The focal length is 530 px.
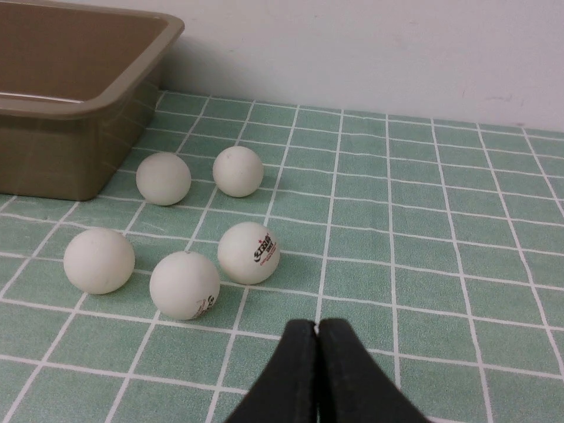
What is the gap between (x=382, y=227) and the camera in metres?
0.414

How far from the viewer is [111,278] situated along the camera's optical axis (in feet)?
1.066

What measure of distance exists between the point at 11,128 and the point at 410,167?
1.069ft

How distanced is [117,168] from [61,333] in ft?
0.596

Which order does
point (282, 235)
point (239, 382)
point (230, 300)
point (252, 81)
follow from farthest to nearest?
point (252, 81)
point (282, 235)
point (230, 300)
point (239, 382)

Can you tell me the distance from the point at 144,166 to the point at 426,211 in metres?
0.225

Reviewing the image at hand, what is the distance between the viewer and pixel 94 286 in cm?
32.5

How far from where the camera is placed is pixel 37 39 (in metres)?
0.521

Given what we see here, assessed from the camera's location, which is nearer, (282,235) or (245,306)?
(245,306)

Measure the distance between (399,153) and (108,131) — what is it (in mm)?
266

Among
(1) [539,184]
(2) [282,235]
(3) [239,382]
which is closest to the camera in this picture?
(3) [239,382]

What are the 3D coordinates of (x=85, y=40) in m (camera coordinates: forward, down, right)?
(0.518, -0.163, -0.186)

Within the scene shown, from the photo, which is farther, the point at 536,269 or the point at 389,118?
the point at 389,118

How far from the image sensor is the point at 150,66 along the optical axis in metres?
0.416

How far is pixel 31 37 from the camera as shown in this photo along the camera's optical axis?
1.710 feet

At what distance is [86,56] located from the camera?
0.526m

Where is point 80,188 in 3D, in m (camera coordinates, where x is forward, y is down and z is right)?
(0.408, -0.017, -0.151)

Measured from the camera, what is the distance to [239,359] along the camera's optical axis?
0.996ft

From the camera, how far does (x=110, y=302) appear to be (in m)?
0.334

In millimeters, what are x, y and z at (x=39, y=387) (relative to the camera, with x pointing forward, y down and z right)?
(283, 92, -127)

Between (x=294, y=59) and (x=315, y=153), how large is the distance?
0.365 ft

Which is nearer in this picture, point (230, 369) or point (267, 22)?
point (230, 369)

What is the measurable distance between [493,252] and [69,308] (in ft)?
0.974
